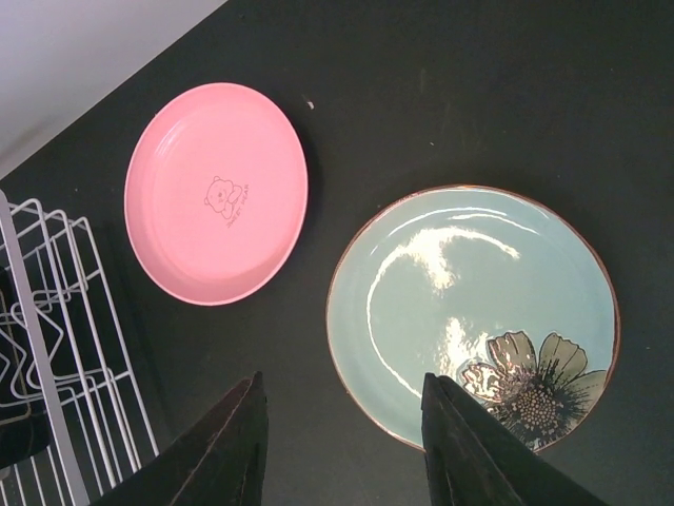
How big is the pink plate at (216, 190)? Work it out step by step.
Actual size ≈ 19.8 cm
Edge pixels: (216, 83), (216, 304)
Size in the image = 304 − 83 = 221 px
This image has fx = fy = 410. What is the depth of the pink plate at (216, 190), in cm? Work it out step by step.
Distance = focal length × actual size / size in the image = 410 × 19.8 / 221 = 36.7 cm
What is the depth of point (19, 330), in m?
0.421
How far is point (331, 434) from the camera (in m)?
0.350
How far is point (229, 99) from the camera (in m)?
0.374
